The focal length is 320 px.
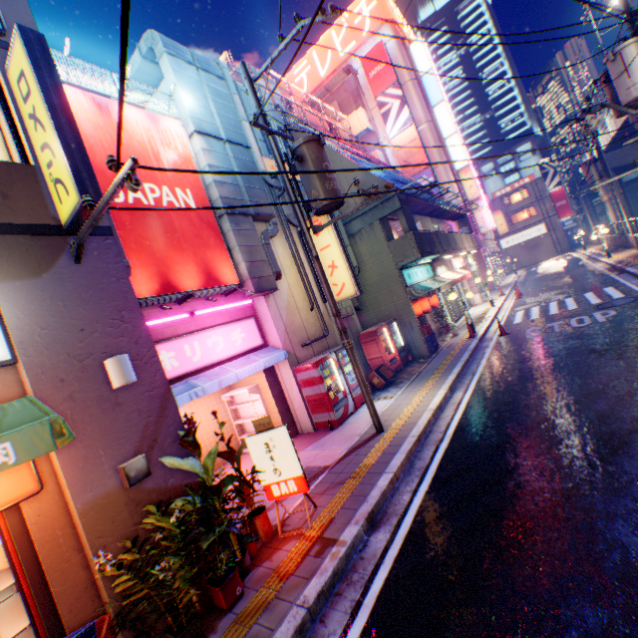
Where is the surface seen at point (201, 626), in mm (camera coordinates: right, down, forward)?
(-1512, 3969, 4117)

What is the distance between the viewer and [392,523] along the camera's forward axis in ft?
16.3

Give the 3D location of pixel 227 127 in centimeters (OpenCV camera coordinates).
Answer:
(-296, -623, 1035)

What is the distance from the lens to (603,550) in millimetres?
3412

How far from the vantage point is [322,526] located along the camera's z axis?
520 cm

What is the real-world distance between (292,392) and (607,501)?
25.0 ft

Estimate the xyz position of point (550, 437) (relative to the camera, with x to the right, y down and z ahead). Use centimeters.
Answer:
(412, 210, 566)

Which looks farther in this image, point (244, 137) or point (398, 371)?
point (398, 371)

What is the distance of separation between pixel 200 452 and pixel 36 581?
7.09 feet

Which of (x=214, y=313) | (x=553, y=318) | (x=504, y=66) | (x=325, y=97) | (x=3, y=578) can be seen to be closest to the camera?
(x=3, y=578)

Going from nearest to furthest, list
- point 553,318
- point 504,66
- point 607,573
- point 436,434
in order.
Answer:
point 607,573
point 436,434
point 553,318
point 504,66

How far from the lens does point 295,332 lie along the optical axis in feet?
35.0

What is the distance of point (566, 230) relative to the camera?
47594 millimetres

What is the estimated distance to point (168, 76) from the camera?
933 centimetres

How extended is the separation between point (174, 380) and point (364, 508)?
16.9ft

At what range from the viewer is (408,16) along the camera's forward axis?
76938 millimetres

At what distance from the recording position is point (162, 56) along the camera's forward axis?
9.30m

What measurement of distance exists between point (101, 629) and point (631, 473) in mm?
6965

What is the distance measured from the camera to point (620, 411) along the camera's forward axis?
5.66 m

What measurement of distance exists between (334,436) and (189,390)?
4094mm

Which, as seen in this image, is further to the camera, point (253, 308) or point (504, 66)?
point (504, 66)

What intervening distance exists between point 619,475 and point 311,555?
4389mm
